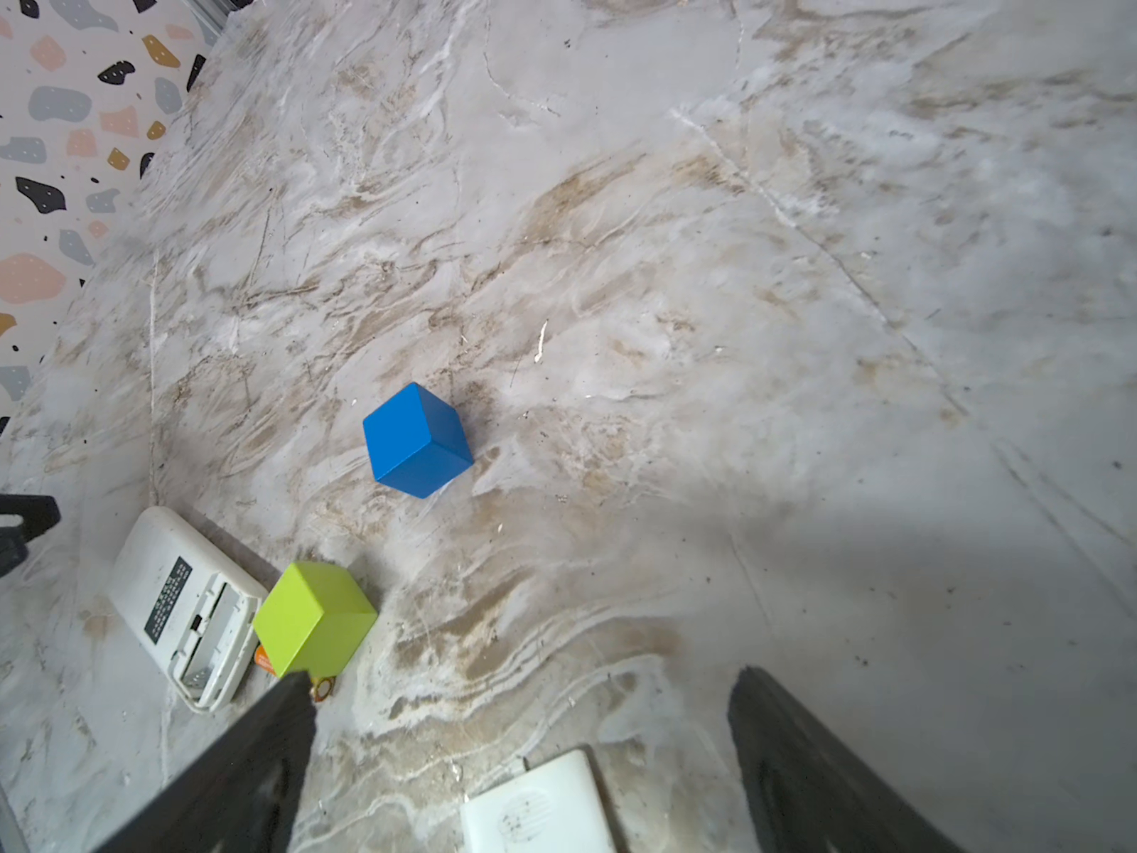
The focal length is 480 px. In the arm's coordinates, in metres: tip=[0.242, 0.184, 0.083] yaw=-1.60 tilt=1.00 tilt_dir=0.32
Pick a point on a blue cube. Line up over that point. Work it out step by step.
Blue cube: pixel (418, 441)
Spot straight below the gripper: (624, 684)
Gap right in the picture ≈ -0.063 m
Gap up in the picture ≈ 0.078 m
Picture right, in the arm's axes = (cos(yaw), sin(yaw)) = (cos(-1.60), sin(-1.60)) = (-0.029, -1.000)
Picture up, in the arm's axes = (-sin(yaw), cos(yaw)) = (1.000, -0.029)
Move = gap right * picture right + gap up * picture up = -0.063 * (-0.029, -1.000) + 0.078 * (1.000, -0.029) = (0.080, 0.061) m
Goal = tip + move = (0.242, 0.184) + (0.080, 0.061) = (0.322, 0.245) m
Length of the move = sqrt(0.080^2 + 0.061^2) = 0.101 m
Already lined up (within 0.02 m)? 0.101 >= 0.02, so no
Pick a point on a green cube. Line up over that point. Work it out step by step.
Green cube: pixel (316, 626)
Spot straight below the gripper: (624, 684)
Gap right in the picture ≈ -0.108 m
Gap up in the picture ≈ 0.019 m
Picture right, in the arm's axes = (cos(yaw), sin(yaw)) = (cos(-1.60), sin(-1.60)) = (-0.029, -1.000)
Picture up, in the arm's axes = (-sin(yaw), cos(yaw)) = (1.000, -0.029)
Move = gap right * picture right + gap up * picture up = -0.108 * (-0.029, -1.000) + 0.019 * (1.000, -0.029) = (0.022, 0.107) m
Goal = tip + move = (0.242, 0.184) + (0.022, 0.107) = (0.264, 0.291) m
Length of the move = sqrt(0.022^2 + 0.107^2) = 0.109 m
Already lined up (within 0.02 m)? 0.109 >= 0.02, so no
